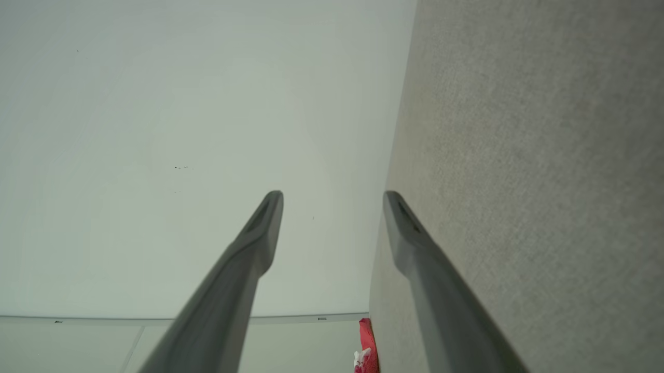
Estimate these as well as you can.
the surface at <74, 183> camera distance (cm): 69.0
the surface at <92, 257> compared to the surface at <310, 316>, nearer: surface at <92, 257>
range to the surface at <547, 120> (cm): 13.5
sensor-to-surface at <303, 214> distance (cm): 78.5
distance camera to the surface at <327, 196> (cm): 74.6
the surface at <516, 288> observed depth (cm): 16.1
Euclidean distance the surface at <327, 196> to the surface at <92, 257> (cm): 88.4
